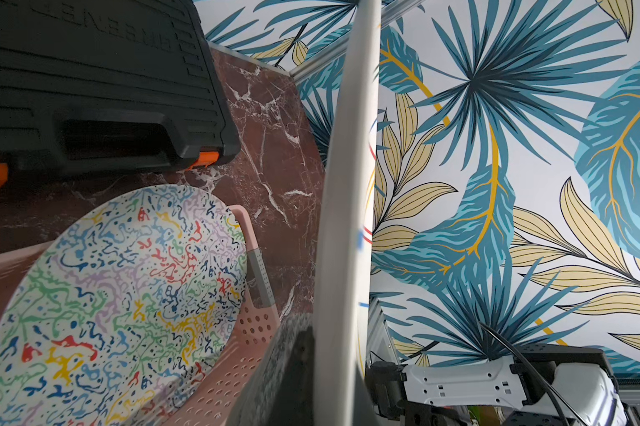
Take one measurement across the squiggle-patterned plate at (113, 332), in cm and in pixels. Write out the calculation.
Physical size ≈ 24.8 cm
Edges: (6, 309), (239, 309)
Apparent size = 239 - 6 = 233 px
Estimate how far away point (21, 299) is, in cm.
20.4
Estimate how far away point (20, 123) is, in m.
0.23
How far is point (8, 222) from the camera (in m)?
0.26
